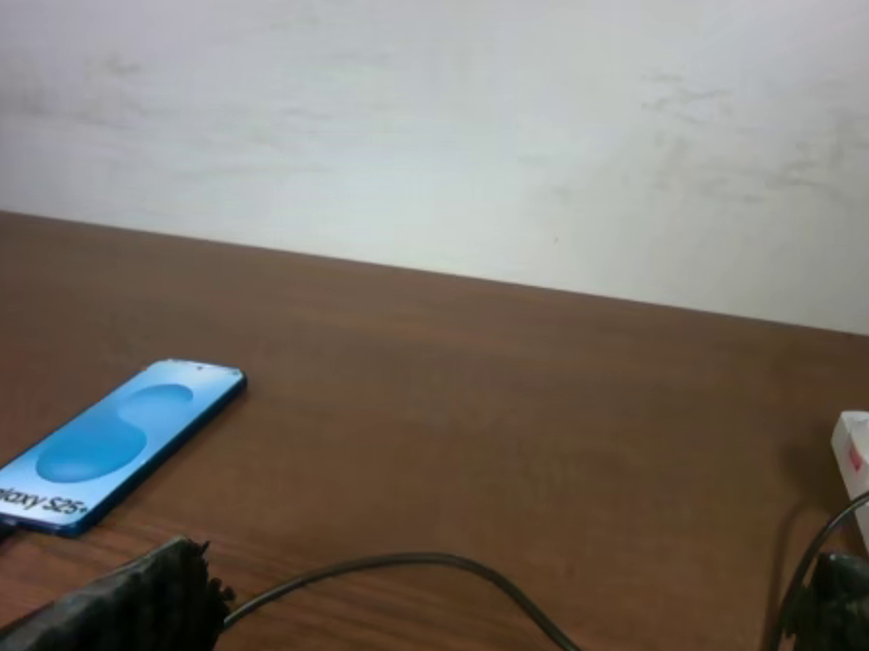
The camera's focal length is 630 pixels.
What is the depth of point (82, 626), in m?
0.068
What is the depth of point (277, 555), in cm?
31.4
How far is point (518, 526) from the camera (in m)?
0.343
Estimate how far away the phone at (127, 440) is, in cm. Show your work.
True size ≈ 15.7 cm
Edges: (8, 523), (232, 368)
Size in pixels = √((232 - 8)² + (523 - 368)²) = 272 px
Depth = focal length · true size / size in pixels = 630 · 15.7 / 272 = 36.4 cm
